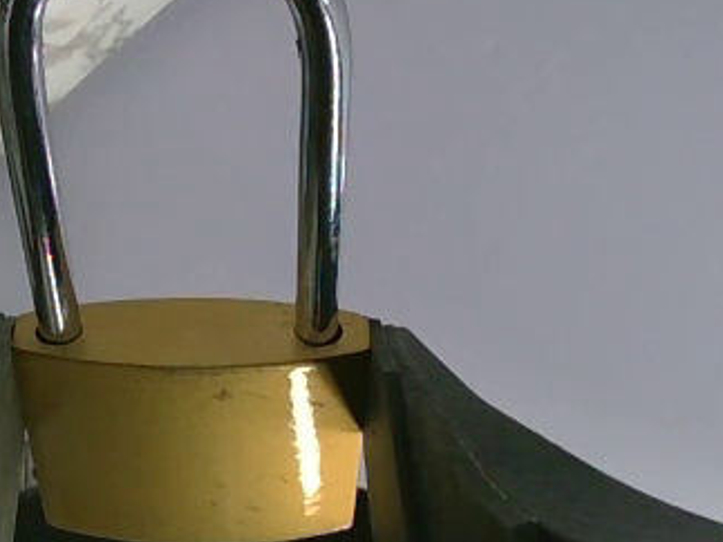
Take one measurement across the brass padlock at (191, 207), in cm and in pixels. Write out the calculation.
Physical span ≈ 4.6 cm
Edge pixels: (18, 219), (341, 197)
Span in the image = √((341 - 18)² + (219 - 197)²) = 324 px
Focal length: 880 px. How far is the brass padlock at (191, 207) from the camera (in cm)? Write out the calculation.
Distance from the camera = focal length · physical span / span in the image = 880 · 4.6 / 324 = 12.5 cm
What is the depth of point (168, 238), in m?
0.760
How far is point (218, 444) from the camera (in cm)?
12.9
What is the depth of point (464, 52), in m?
0.716
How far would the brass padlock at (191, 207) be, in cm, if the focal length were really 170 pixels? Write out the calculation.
Distance from the camera = focal length · physical span / span in the image = 170 · 4.6 / 324 = 2.4 cm
